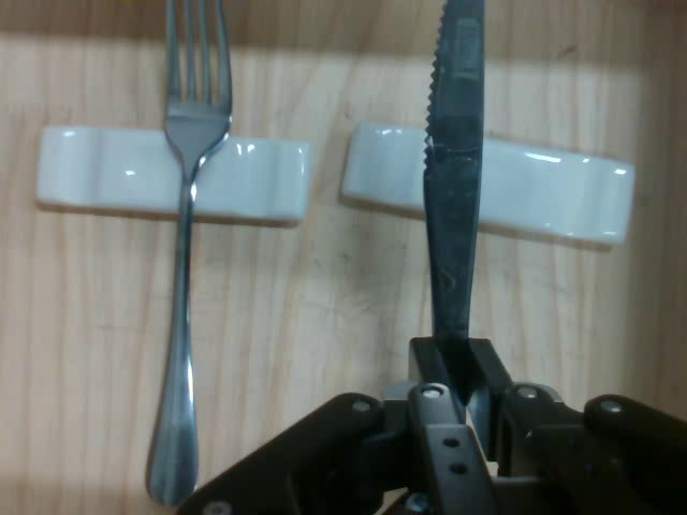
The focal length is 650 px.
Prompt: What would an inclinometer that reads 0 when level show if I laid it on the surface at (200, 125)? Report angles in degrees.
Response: 6

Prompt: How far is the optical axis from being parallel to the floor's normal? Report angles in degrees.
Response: 5

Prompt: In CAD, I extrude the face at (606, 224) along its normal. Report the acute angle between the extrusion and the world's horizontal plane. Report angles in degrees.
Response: 82

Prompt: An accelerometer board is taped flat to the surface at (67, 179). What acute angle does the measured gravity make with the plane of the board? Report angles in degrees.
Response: 85

